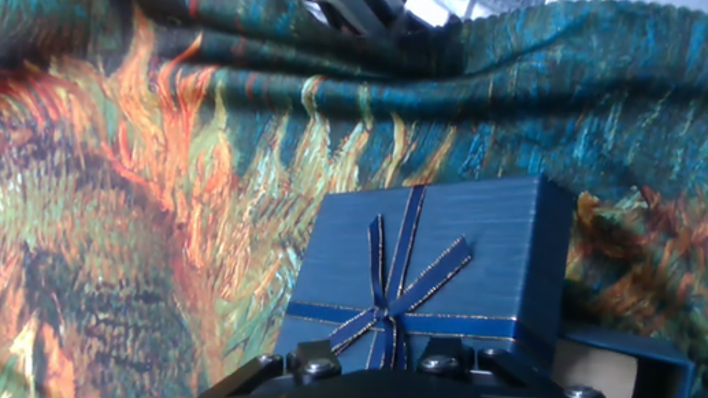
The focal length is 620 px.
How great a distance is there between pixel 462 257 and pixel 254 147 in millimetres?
195

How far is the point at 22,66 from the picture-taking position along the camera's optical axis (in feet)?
1.519

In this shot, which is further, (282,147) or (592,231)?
(282,147)

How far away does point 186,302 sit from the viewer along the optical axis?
44.0cm

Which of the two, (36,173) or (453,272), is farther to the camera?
(36,173)

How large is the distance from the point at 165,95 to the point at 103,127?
59 millimetres

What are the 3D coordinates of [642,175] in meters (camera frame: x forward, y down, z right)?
(0.351, -0.013, 0.168)

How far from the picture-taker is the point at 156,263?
0.451 meters

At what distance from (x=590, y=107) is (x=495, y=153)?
0.205ft

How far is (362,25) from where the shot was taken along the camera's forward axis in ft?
1.114

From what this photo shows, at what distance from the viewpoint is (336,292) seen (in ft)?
1.123

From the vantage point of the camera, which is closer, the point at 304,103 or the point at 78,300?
the point at 304,103

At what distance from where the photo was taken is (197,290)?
0.439m

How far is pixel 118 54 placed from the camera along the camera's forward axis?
1.538 ft

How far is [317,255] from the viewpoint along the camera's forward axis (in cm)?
36.6

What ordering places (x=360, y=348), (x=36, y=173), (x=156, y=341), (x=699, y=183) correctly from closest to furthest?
(x=360, y=348), (x=699, y=183), (x=156, y=341), (x=36, y=173)

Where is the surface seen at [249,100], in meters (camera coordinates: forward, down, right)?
(0.423, -0.067, -0.071)

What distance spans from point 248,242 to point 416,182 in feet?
0.409

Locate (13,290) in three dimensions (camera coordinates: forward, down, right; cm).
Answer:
(48.6, 6.9, -25.6)

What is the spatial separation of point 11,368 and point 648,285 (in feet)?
1.470

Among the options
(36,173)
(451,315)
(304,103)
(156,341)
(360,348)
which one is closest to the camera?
(451,315)

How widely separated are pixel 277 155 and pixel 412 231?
143 millimetres

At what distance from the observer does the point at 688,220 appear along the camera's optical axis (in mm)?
342
